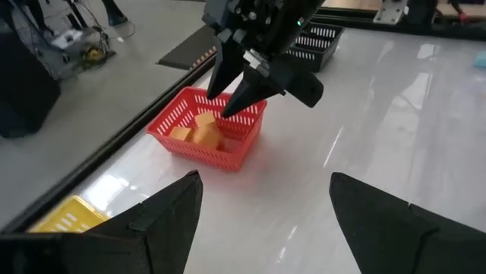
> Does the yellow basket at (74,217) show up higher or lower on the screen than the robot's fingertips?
The yellow basket at (74,217) is lower in the camera image.
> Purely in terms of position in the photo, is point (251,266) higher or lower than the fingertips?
In the photo, point (251,266) appears lower than the fingertips.
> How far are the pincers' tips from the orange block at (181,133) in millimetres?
It measures 287 mm.
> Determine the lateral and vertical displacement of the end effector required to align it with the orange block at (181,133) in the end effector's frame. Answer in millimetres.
Shift 109 mm left and 64 mm down.
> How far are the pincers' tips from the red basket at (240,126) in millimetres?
It measures 290 mm.
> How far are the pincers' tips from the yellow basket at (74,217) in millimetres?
It measures 292 mm.
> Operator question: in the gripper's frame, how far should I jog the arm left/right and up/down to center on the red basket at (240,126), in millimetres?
Move the gripper 19 mm left and 61 mm down.
